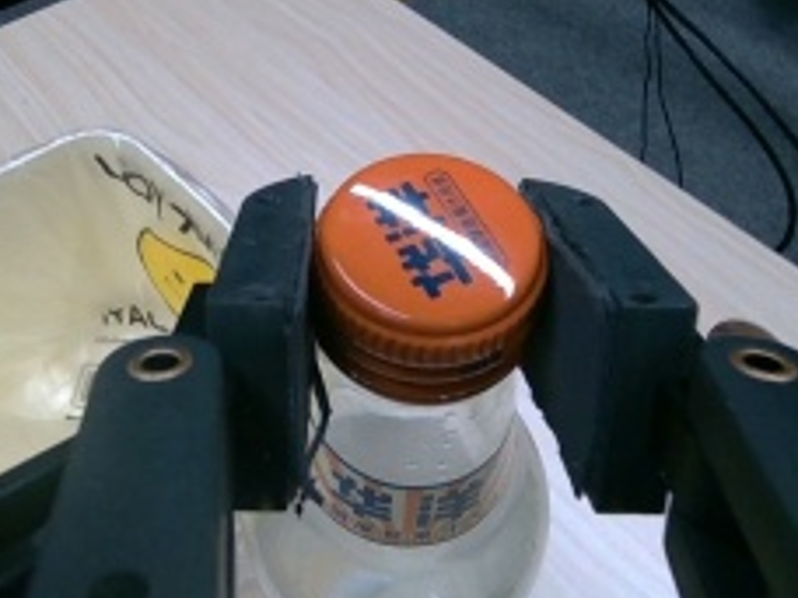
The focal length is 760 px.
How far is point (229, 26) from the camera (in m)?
0.612
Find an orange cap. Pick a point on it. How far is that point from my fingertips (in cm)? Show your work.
Where the fingertips would meet: pixel (412, 232), depth: about 11.2 cm
Orange cap: pixel (432, 267), depth: about 8.5 cm
Ahead = object depth - fingertip depth = 8.5 - 11.2 = -2.7 cm
Right of the fingertips: about 0.0 cm
Down from the fingertips: about 0.2 cm
Straight-line distance = sqrt(ahead^2 + right^2 + down^2) = sqrt((-2.7)^2 + 0.0^2 + 0.2^2) = 2.7 cm
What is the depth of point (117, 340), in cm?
41.4
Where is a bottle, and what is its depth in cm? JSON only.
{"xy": [439, 393], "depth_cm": 8.5}
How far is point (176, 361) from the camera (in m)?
0.070
